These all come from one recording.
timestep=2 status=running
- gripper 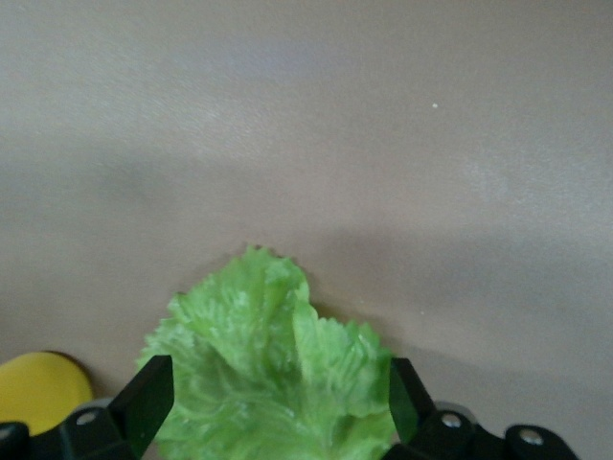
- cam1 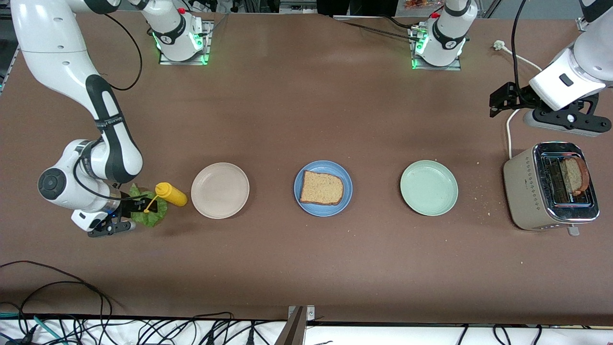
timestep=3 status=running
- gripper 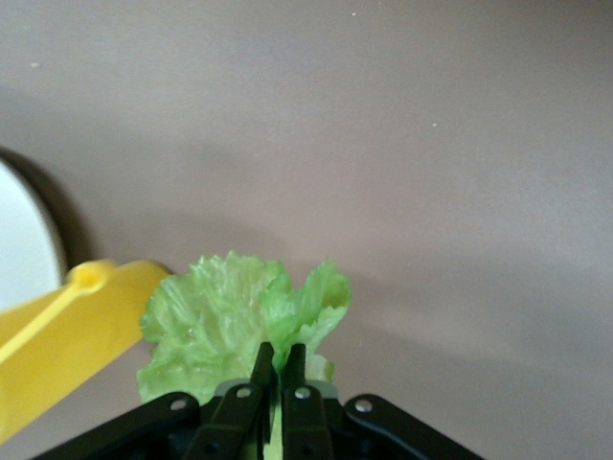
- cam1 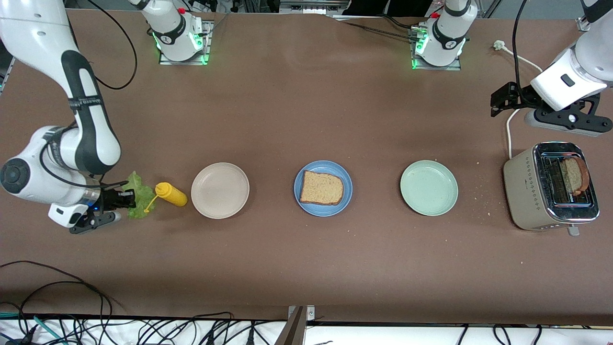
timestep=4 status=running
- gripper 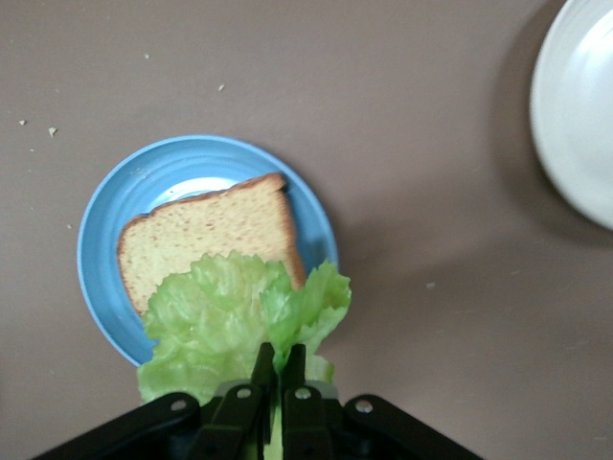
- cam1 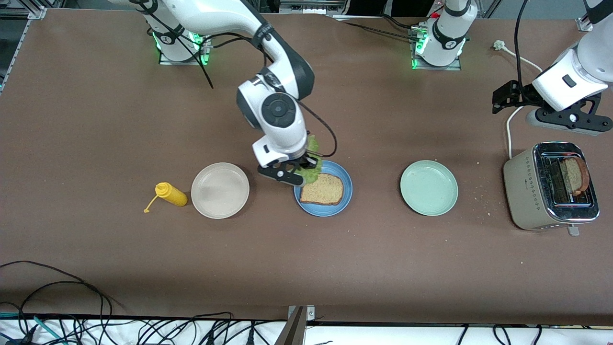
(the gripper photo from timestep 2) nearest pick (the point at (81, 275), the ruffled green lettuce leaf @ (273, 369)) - the ruffled green lettuce leaf @ (273, 369)
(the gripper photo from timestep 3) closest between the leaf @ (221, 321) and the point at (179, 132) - the leaf @ (221, 321)
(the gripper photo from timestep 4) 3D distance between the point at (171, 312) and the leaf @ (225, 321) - 29mm
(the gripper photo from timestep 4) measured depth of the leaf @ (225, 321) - 168mm
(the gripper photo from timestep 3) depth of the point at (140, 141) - 244mm
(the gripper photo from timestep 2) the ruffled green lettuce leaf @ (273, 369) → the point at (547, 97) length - 159mm
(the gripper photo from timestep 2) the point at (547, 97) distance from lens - 152mm
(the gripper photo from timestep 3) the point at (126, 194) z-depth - 250mm
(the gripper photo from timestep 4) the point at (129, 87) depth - 290mm
